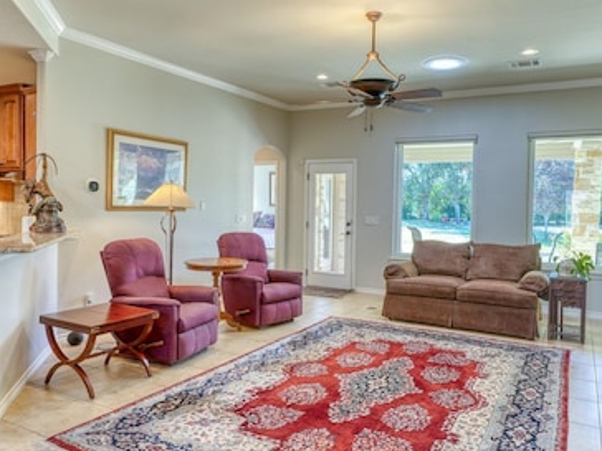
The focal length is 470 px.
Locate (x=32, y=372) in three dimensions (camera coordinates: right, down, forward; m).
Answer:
(-2.03, 1.11, 3.69)

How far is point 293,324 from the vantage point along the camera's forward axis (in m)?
5.19

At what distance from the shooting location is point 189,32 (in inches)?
169

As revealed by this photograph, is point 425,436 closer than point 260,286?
Yes

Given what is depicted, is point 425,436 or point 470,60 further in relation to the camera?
point 470,60

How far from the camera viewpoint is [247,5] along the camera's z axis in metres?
3.65

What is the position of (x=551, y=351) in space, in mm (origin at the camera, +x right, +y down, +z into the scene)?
(2314, 1155, 4224)

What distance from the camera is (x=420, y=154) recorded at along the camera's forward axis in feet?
21.6

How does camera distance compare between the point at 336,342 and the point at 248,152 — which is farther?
the point at 248,152

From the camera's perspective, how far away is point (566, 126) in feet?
18.3

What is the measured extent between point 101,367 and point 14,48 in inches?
112

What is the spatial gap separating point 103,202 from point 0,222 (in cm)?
230

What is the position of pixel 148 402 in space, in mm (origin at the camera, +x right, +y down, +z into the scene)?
(-999, 1165, 3171)

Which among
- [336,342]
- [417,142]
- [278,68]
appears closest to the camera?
[336,342]

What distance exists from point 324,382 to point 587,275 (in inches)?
121

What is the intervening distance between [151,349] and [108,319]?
0.64 metres

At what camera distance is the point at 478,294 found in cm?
484

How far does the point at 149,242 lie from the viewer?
4.43 meters

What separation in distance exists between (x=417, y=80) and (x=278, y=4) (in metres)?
2.74

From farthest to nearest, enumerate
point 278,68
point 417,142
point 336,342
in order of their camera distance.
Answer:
point 417,142 → point 278,68 → point 336,342

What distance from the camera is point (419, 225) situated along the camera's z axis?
6.63m

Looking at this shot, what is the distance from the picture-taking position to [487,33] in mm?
4076

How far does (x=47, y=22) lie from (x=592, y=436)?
4.88 meters
